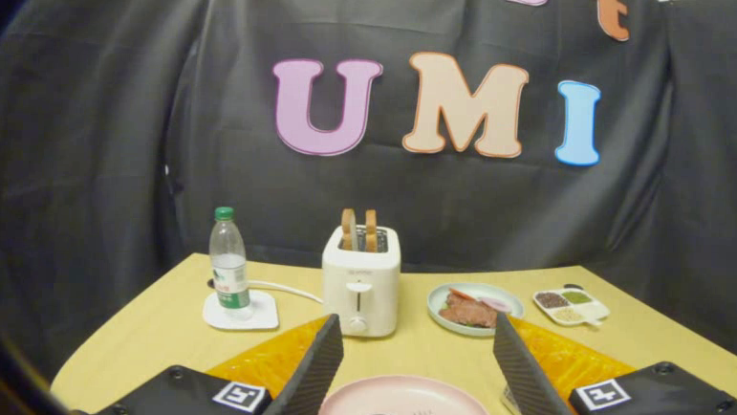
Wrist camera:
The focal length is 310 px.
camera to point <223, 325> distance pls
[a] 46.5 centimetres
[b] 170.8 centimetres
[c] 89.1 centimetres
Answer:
[a]
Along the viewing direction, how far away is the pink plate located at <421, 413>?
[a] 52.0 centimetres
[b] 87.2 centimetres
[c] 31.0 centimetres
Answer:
[c]
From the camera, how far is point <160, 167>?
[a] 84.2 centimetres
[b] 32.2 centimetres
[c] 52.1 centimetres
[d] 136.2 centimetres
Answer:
[a]
